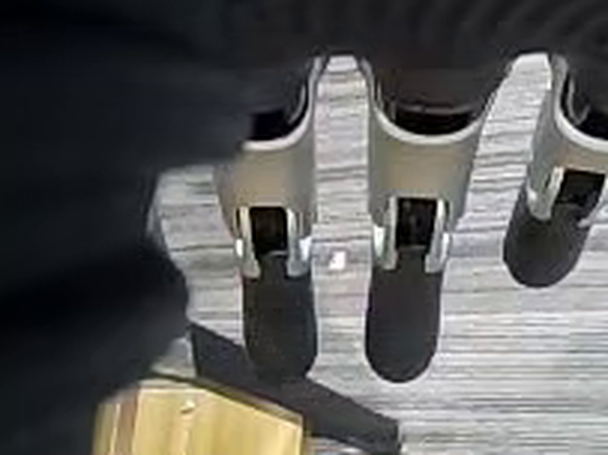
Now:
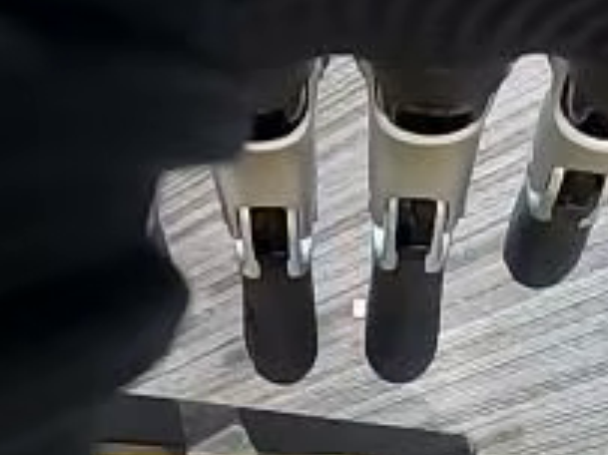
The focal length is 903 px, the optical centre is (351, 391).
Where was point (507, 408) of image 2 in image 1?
[447, 411]
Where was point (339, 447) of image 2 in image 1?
[275, 395]
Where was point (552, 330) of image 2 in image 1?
[514, 353]
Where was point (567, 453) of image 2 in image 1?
out of view
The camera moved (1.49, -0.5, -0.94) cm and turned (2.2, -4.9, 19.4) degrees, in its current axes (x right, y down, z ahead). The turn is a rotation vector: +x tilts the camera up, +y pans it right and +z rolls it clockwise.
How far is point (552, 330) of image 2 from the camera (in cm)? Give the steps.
Same point in image 1: (514, 353)
Lens distortion: small
Without the rotation = (514, 353) rotated by (-2.2, 4.9, -19.4) degrees = (577, 321)
Disparity in x = 577 - 552 = 25 px
Pixels from centre = 577 - 351 = 226 px
Depth = (focal length × move right - pixels from centre × move ahead) / disparity = (903 × 1.49 - 226 × (-0.94)) / 25 = (1345.47 - (-212.44)) / 25 = 1557.91 / 25 = 62.3 cm
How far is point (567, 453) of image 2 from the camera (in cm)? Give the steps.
Same point in image 1: out of view, so can't triangulate
Depth by eye ≈ 61.7 cm
